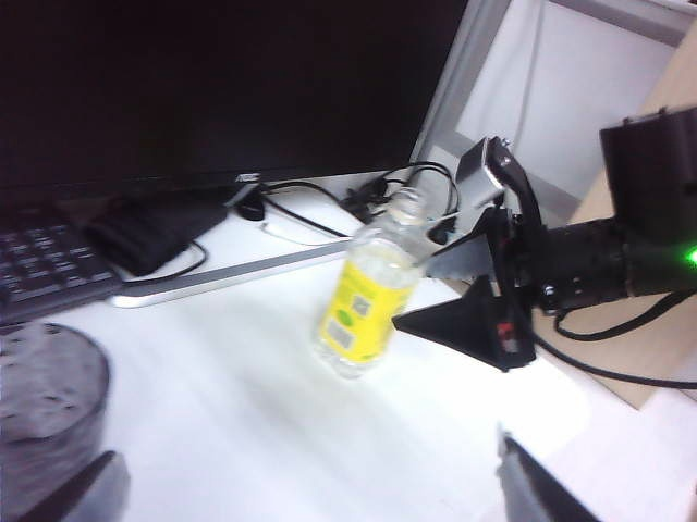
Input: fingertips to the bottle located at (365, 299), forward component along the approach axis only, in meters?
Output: 0.242
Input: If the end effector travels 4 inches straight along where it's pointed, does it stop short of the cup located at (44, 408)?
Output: Yes
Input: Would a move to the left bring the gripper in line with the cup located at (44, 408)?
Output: Yes
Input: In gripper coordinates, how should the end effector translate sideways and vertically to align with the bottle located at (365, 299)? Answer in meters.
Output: 0.013 to the right, then 0.122 down
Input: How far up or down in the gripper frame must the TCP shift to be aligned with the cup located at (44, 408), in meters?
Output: 0.137 down
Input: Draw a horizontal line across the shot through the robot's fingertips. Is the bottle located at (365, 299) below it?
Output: No
